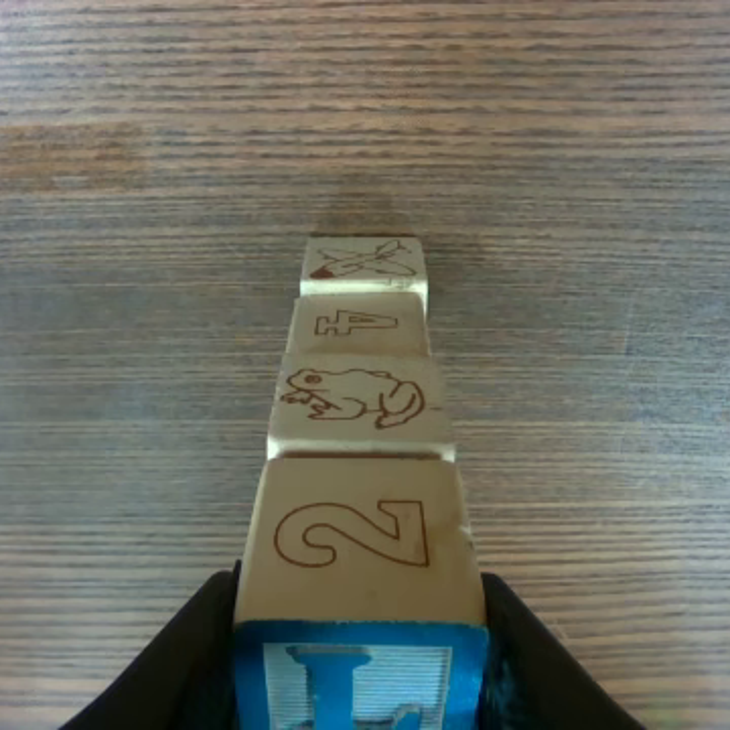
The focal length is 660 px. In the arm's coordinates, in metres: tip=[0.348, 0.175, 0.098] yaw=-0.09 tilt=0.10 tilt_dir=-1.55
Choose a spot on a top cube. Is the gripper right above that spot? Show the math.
Top cube: pixel (361, 264)
Going straight down, the gripper lands at: (357, 604)
Error right in the picture ≈ 0.000 m
Error up in the picture ≈ 0.018 m
Picture right, in the arm's axes = (cos(yaw), sin(yaw)) = (cos(-0.09), sin(-0.09)) = (0.996, -0.090)
Picture up, in the arm's axes = (-sin(yaw), cos(yaw)) = (0.090, 0.996)
Move = error right × picture right + error up × picture up = 0.000 × (0.996, -0.090) + 0.018 × (0.090, 0.996) = (0.002, 0.018) m
Target = tip + move = (0.348, 0.175) + (0.002, 0.018) = (0.350, 0.193) m
Length of the move = √(0.002² + 0.018²) = 0.018 m
Lined up (within 0.02 m)? 0.018 < 0.02, so yes
